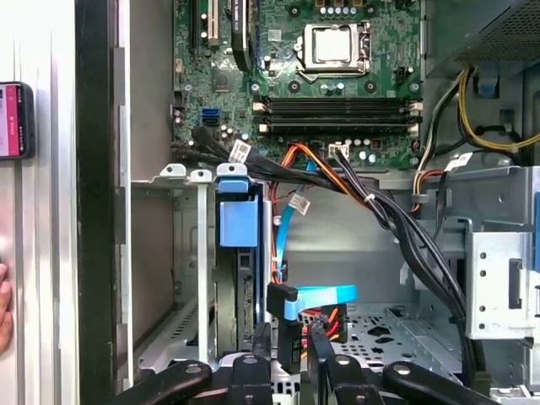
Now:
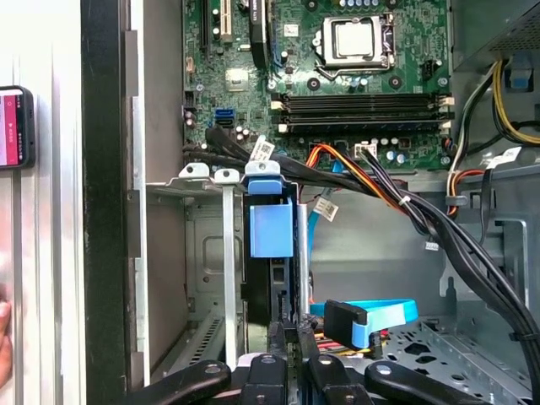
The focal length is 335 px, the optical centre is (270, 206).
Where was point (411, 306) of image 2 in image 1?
[347, 290]
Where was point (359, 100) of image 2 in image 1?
[336, 103]
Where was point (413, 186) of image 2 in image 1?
[383, 184]
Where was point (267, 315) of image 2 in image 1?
[234, 295]
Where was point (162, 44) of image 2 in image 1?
[151, 49]
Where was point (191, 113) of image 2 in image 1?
[179, 112]
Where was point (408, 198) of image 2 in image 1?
[373, 196]
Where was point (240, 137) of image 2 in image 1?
[224, 135]
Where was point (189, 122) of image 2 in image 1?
[177, 120]
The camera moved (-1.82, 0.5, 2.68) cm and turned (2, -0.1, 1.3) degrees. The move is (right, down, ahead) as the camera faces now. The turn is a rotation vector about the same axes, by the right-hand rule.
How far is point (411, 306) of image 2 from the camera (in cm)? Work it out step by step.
In image 1: (347, 290)
Lens distortion: small
With the camera's turn undone = (347, 290) rotated by (-2, 0.1, -1.3) degrees = (350, 301)
Parallax in x = 350 − 411 = -61 px
Pixels from centre = 350 − 270 = 80 px
Depth = (focal length × move right − pixels from centre × move ahead) ÷ parallax = (335 × (-1.82) − 80 × 2.68) ÷ (-61) = (-609.7 − 214.4) ÷ (-61) = -824.1 ÷ (-61) = 13.5 cm
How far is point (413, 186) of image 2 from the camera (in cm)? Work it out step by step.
In image 1: (383, 184)
Lens distortion: small
With the camera's turn undone = (383, 184) rotated by (-2, 0.1, -1.3) degrees = (383, 193)
Parallax in x = 383 − 413 = -30 px
Pixels from centre = 383 − 270 = 113 px
Depth = (focal length × move right − pixels from centre × move ahead) ÷ parallax = (335 × (-1.82) − 113 × 2.68) ÷ (-30) = (-609.7 − 302.84) ÷ (-30) = -912.54 ÷ (-30) = 30.4 cm
